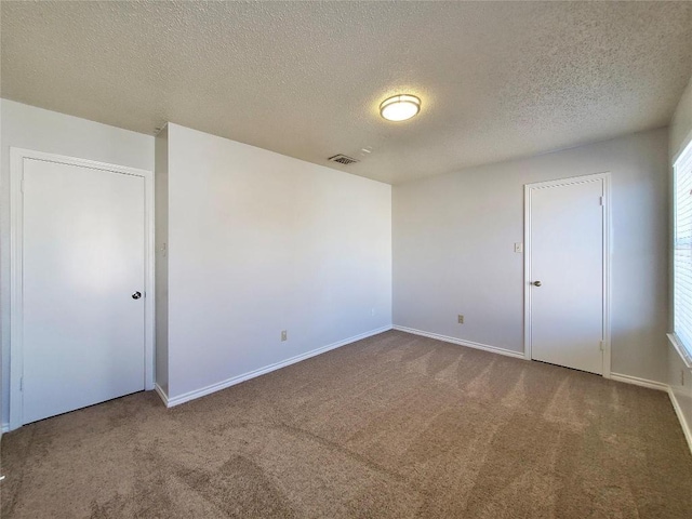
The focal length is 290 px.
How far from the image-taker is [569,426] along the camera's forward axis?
2.24m

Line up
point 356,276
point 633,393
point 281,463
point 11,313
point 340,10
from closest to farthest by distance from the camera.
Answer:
point 340,10 → point 281,463 → point 11,313 → point 633,393 → point 356,276

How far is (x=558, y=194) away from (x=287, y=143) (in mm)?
3160

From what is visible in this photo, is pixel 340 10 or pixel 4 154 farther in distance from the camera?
pixel 4 154

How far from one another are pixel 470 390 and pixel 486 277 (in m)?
1.72

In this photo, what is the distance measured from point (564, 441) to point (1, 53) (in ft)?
14.3

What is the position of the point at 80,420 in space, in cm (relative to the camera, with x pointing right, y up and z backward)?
(-218, -132, -238)

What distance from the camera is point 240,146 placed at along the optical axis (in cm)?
307

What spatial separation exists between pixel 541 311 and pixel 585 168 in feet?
5.60

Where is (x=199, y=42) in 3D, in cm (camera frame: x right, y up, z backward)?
(-82, 121, -162)

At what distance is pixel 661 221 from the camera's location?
9.18 ft

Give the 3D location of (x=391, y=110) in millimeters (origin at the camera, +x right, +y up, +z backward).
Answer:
(359, 1162, -2268)

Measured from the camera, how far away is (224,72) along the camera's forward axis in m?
1.89

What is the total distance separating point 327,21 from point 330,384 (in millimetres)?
2944

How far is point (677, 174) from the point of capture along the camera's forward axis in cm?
250

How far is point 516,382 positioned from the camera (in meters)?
3.02

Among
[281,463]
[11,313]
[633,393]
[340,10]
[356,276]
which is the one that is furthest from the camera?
[356,276]

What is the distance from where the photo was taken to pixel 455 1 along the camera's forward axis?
1.37 meters

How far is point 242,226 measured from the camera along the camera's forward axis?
3.11 m

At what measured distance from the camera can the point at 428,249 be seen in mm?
4586

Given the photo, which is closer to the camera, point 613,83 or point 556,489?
point 556,489

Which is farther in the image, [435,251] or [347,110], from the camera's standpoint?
[435,251]

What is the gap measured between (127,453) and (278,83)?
274 cm
